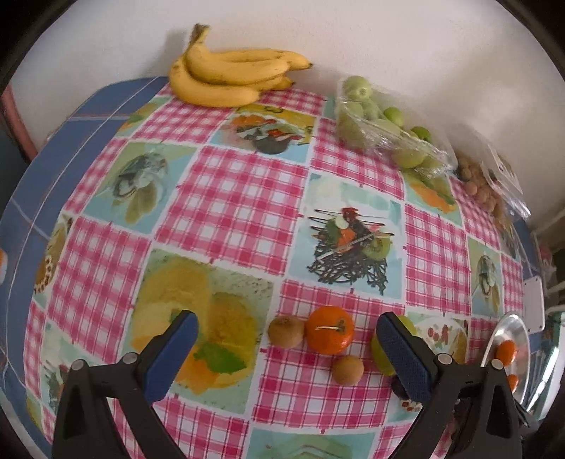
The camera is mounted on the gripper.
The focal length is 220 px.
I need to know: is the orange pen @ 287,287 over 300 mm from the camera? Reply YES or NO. This image doesn't seem to have an orange pen in it.
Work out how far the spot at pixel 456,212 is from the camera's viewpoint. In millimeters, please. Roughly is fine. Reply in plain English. Its depth is about 248 mm.
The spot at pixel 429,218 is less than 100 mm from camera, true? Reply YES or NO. NO.
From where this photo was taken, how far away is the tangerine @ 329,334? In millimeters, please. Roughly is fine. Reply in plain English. It's 137 mm away.
